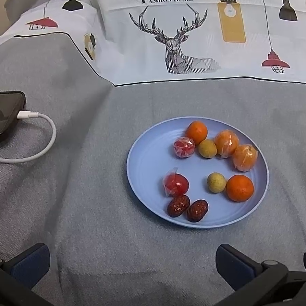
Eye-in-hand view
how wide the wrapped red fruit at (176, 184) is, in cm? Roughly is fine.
3 cm
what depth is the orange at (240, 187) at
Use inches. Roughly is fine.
12 in
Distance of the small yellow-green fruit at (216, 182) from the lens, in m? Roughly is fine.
0.32 m
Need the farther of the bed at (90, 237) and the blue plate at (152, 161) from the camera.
the blue plate
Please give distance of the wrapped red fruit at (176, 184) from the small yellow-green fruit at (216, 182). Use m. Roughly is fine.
0.05 m
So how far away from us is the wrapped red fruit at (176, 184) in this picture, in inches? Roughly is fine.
13 in
